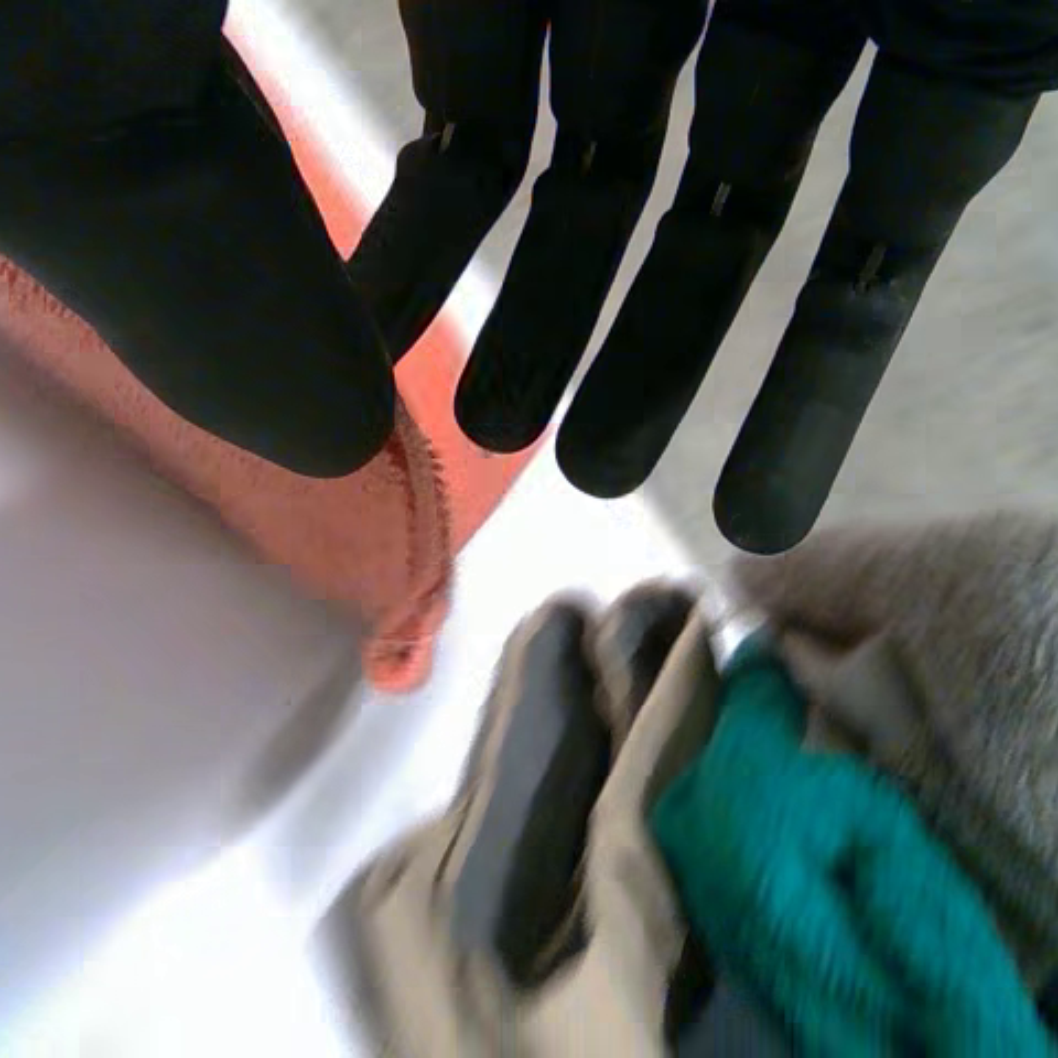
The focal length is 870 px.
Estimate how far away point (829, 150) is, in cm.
50.0
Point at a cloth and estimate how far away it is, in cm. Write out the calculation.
Pixel: (818, 887)
Endpoints: (753, 980), (923, 829)
Size in the image = √((923 - 753)² + (980 - 829)²) = 227 px
True size ≈ 4.4 cm
Depth = focal length · true size / size in the image = 870 · 4.4 / 227 = 16.9 cm
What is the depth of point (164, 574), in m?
0.21
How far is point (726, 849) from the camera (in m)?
0.18
